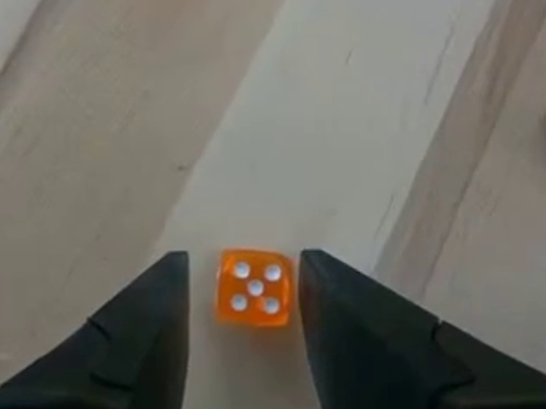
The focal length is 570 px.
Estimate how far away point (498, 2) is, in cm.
13.2
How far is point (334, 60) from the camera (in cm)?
12.8
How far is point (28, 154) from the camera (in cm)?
12.3
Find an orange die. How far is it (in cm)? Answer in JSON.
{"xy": [256, 272], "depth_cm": 11.3}
